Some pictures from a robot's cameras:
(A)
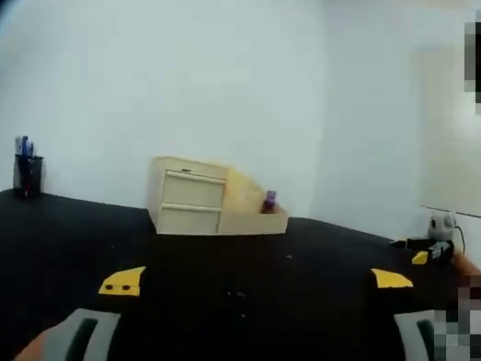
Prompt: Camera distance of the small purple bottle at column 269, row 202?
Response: approximately 21.1 inches

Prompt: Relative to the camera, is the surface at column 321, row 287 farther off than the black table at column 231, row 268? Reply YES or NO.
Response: NO

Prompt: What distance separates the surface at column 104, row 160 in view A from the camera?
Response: approximately 17.0 inches

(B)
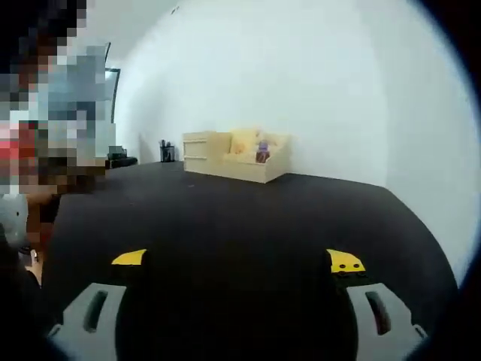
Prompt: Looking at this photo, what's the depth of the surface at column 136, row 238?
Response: approximately 5.9 inches

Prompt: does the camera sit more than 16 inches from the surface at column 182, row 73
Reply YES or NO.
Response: YES

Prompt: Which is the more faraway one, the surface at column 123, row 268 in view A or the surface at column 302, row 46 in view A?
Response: the surface at column 302, row 46 in view A

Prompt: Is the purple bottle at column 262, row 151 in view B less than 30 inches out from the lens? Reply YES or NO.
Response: YES

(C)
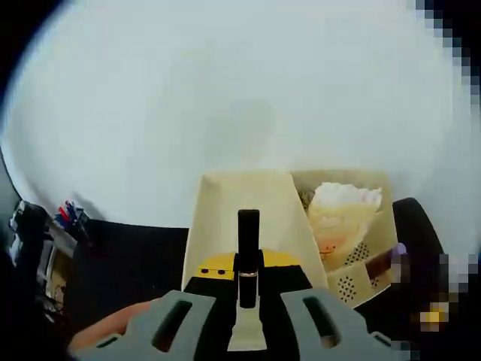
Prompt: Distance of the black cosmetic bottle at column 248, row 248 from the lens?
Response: approximately 4.0 inches

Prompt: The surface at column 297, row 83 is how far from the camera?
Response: approximately 5.8 inches

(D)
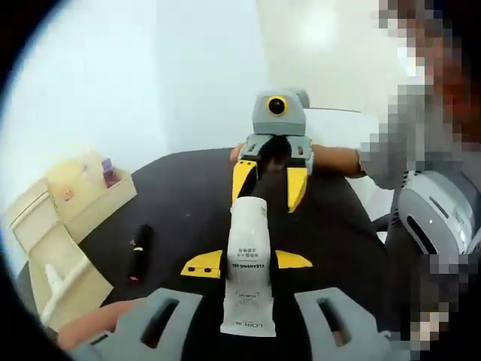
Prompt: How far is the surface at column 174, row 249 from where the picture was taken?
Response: approximately 7.1 inches

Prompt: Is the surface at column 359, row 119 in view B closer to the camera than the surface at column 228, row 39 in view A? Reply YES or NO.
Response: YES

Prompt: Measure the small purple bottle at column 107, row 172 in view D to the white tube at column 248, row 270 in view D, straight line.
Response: approximately 15.2 inches

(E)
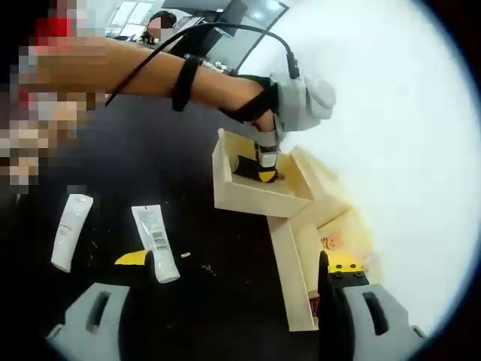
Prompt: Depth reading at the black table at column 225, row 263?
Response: approximately 8.6 inches

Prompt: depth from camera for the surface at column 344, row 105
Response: approximately 17.3 inches

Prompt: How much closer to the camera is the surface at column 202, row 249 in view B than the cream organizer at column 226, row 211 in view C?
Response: 1.6 inches

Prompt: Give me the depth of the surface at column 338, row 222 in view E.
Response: approximately 11.7 inches

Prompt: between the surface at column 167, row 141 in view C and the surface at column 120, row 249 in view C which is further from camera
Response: the surface at column 120, row 249 in view C

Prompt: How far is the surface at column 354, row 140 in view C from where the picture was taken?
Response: approximately 7.8 inches

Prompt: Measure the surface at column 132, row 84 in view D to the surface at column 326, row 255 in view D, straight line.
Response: approximately 30.6 inches

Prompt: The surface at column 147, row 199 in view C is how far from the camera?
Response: approximately 10.5 inches

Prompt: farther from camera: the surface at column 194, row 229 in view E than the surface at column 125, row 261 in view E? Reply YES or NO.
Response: YES

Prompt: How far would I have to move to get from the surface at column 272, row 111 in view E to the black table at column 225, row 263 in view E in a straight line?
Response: approximately 8.7 inches

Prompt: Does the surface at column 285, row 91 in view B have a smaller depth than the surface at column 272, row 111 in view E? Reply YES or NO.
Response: NO

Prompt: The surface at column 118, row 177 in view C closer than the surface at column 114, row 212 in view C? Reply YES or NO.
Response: YES

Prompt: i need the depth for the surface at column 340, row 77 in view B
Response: approximately 15.4 inches

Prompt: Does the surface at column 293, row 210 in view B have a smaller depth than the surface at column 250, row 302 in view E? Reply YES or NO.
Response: NO

